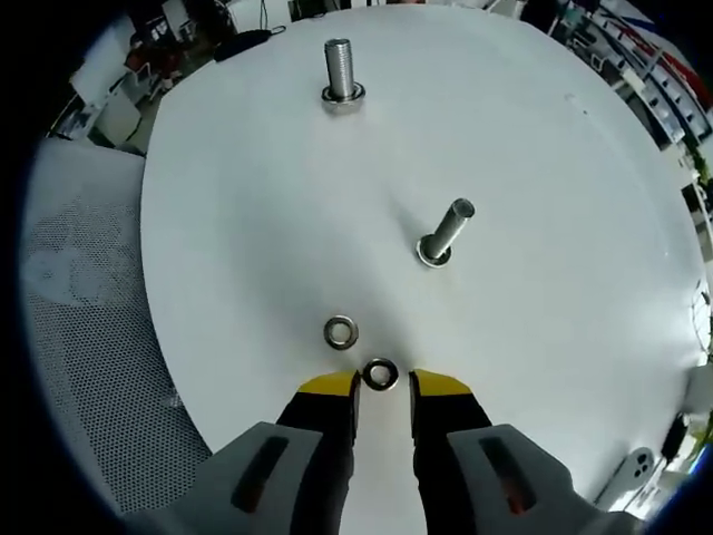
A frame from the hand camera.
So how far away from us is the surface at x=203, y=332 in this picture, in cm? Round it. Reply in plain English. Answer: The surface at x=203, y=332 appears at a camera distance of 13cm.
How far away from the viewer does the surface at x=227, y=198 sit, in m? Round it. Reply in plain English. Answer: Seen from the camera, the surface at x=227, y=198 lies at a depth of 0.15m.
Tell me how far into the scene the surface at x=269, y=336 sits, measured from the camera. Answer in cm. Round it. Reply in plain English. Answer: The surface at x=269, y=336 lies at roughly 13cm from the camera.
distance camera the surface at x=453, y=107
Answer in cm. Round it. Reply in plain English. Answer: Relative to the camera, the surface at x=453, y=107 sits at a depth of 17cm.
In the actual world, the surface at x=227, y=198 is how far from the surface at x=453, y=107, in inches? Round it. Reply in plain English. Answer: The surface at x=227, y=198 and the surface at x=453, y=107 sit about 8in from each other.
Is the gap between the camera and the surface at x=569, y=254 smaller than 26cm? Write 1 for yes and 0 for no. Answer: 1
